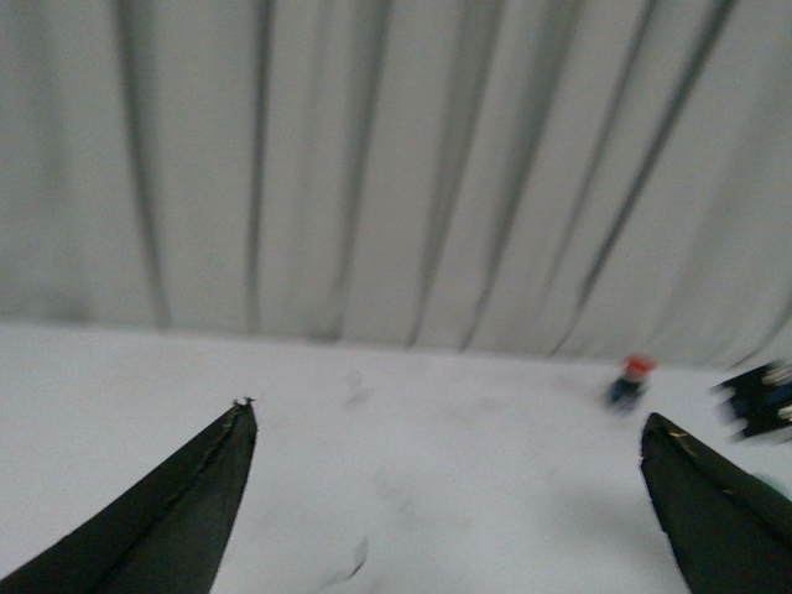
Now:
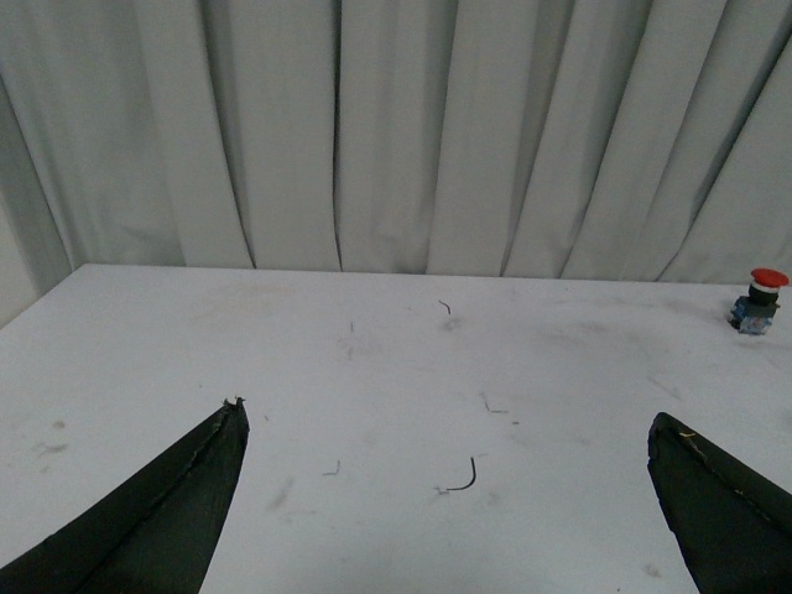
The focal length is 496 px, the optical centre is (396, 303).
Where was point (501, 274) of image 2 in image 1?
[409, 346]
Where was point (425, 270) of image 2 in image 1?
[336, 340]
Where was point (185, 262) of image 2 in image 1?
[90, 322]
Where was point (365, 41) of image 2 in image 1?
[286, 135]
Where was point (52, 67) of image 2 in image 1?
out of view
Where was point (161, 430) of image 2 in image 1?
[45, 516]
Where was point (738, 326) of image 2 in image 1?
[612, 406]
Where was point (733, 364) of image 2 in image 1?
[605, 444]
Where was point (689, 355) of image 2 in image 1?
[569, 435]
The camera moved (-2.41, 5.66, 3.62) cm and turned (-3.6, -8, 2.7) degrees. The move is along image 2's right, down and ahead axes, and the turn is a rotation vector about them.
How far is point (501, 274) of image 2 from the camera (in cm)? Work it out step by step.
Match in image 1: (409, 346)
Lens distortion: small
Corrected for the turn = (409, 346) rotated by (3.6, 8, -2.7) degrees = (480, 313)
Parallax in y = 313 − 274 = 39 px
Pixels from centre = 313 − 303 = 10 px
Depth = (focal length × move down − pixels from centre × move ahead) ÷ parallax = (496 × 5.66 − 10 × 3.62) ÷ 39 = (2807.36 − 36.2) ÷ 39 = 2771.16 ÷ 39 = 71.1 cm
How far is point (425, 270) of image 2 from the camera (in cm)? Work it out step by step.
Match in image 1: (336, 340)
Lens distortion: small
Corrected for the turn = (336, 340) rotated by (3.6, 8, -2.7) degrees = (407, 310)
Parallax in y = 310 − 270 = 40 px
Pixels from centre = 310 − 303 = 7 px
Depth = (focal length × move down − pixels from centre × move ahead) ÷ parallax = (496 × 5.66 − 7 × 3.62) ÷ 40 = (2807.36 − 25.34) ÷ 40 = 2782.02 ÷ 40 = 69.6 cm
